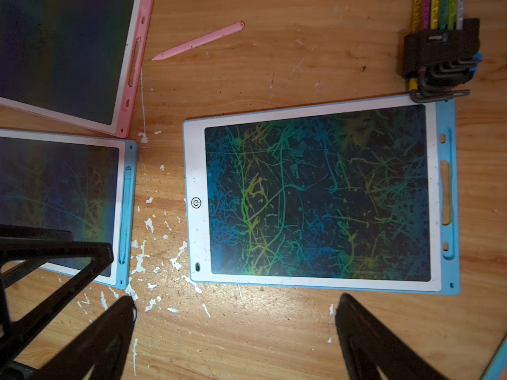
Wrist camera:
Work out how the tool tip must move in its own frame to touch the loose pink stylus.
Left: 50 mm; up: 119 mm; forward: 246 mm
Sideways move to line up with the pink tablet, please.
Left: 260 mm
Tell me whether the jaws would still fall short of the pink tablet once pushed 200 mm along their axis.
Yep
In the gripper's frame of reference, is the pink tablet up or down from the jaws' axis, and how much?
Up: 104 mm
